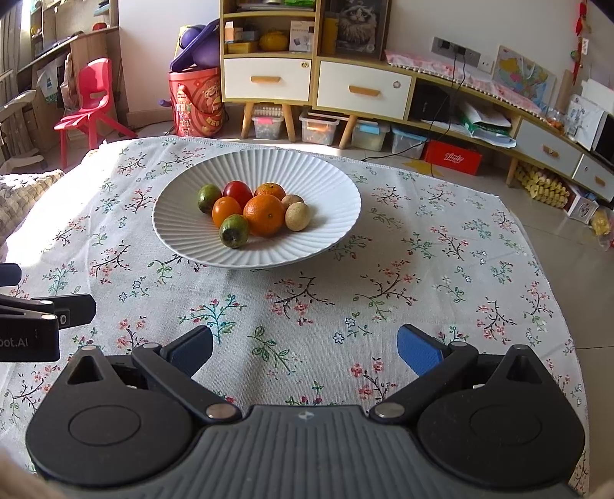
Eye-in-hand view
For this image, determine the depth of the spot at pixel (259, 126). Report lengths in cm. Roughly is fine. 116 centimeters
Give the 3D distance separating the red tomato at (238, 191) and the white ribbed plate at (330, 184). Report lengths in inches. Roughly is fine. 4 inches
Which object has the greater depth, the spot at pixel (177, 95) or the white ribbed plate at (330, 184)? the spot at pixel (177, 95)
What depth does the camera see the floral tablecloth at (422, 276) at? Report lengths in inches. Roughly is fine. 11 inches
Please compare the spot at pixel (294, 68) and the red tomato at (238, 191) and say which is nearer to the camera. the red tomato at (238, 191)
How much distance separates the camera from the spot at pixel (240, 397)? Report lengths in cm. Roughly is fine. 18 centimeters
